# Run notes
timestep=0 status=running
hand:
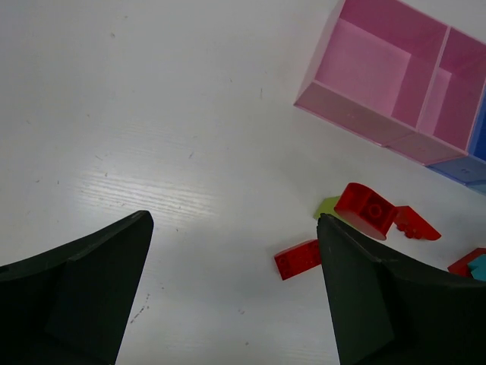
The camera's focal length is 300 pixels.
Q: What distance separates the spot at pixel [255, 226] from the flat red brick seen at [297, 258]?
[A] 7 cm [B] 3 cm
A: A
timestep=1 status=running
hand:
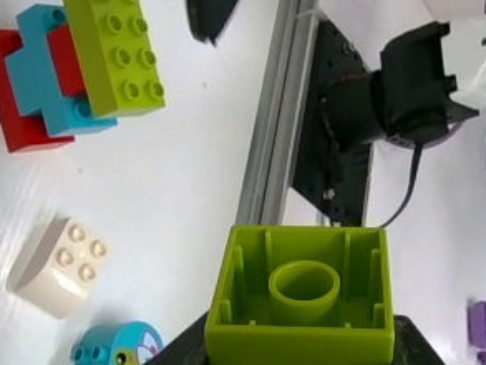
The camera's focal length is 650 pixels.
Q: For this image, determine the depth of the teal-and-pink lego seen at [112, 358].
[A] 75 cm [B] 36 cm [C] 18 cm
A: B
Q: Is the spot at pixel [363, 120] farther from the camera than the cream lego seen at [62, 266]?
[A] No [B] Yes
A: B
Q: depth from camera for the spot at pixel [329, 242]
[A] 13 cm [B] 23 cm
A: A
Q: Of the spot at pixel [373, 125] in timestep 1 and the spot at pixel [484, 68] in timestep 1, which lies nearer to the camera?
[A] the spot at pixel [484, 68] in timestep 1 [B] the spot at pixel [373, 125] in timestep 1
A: A
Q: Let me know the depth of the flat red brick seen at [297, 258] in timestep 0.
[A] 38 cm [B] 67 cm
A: A
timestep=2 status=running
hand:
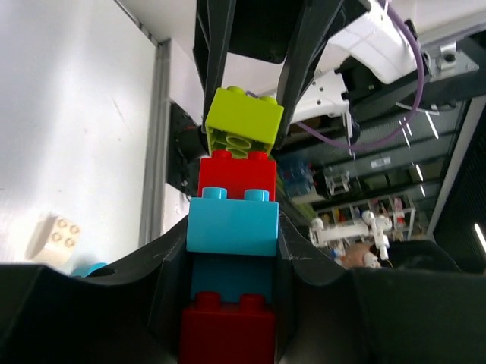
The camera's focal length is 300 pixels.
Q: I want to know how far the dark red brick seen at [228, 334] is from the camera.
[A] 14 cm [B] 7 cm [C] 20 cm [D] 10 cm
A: D
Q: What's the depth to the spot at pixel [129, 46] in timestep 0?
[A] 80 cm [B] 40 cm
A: B
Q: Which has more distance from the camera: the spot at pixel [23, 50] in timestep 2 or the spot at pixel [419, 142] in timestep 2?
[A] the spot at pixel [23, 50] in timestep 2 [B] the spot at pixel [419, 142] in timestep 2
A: B
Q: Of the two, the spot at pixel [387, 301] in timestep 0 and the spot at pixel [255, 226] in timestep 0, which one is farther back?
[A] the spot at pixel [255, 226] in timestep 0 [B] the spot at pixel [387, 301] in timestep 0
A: A
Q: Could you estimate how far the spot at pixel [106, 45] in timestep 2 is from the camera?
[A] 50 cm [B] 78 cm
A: A
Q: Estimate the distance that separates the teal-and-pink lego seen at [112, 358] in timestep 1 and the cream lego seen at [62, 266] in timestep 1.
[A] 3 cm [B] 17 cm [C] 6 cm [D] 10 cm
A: C
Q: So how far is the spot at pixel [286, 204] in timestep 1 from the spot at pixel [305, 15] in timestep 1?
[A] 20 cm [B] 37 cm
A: A
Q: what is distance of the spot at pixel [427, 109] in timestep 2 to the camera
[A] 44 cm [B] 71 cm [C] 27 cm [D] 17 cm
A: B
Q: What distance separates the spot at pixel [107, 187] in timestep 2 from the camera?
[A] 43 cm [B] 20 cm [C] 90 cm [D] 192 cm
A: A
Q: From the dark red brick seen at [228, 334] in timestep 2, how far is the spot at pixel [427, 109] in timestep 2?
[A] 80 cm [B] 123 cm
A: A
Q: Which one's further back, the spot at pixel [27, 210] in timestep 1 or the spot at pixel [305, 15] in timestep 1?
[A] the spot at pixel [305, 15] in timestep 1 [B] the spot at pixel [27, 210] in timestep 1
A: A
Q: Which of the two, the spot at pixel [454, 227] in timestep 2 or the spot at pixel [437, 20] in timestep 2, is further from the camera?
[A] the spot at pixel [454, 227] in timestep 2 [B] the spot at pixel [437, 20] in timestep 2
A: A
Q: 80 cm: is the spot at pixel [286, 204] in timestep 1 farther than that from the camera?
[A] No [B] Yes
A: A
